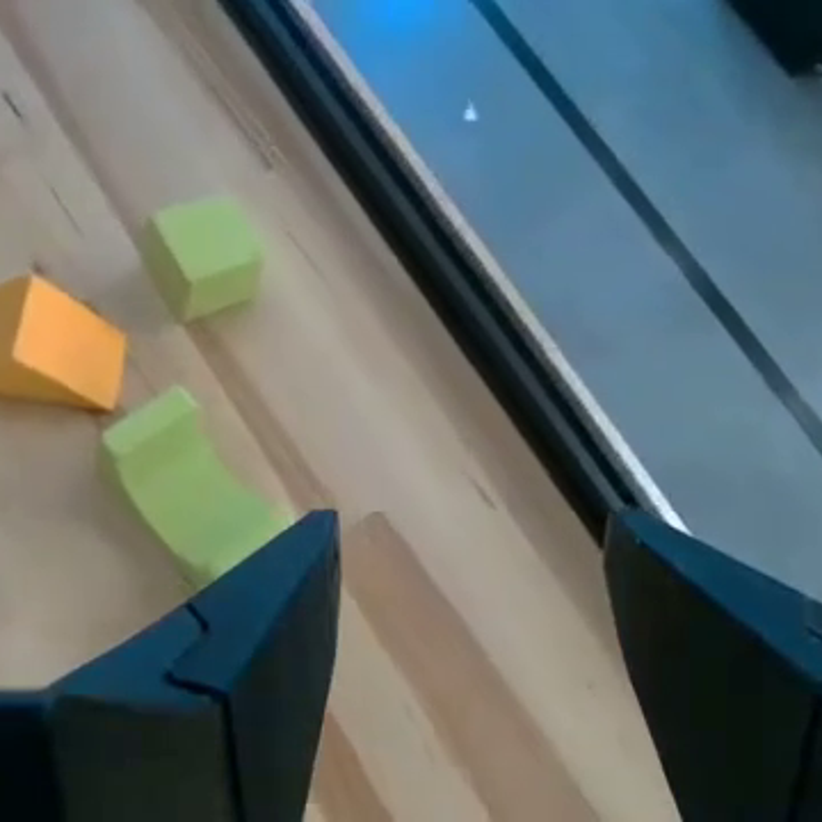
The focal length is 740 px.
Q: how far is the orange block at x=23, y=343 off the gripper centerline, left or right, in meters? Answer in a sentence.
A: For the fingers to line up with the orange block at x=23, y=343, the hand should shift 0.126 meters to the left.
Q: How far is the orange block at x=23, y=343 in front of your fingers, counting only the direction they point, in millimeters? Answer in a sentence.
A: Ignoring sideways offset, the orange block at x=23, y=343 is ahead of the fingertips along the approach axis by 115 millimeters.
